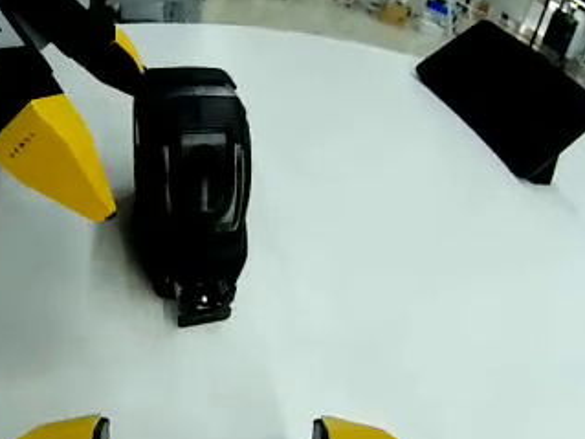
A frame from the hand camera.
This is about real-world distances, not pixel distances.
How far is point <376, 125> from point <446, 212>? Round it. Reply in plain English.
Around 0.11 metres.
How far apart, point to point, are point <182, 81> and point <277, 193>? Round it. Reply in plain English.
~0.11 metres
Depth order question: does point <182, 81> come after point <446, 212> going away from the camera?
Nope.
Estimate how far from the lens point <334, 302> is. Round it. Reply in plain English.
Around 0.20 metres.
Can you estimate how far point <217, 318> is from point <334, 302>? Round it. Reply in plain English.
Estimated: 0.06 metres.
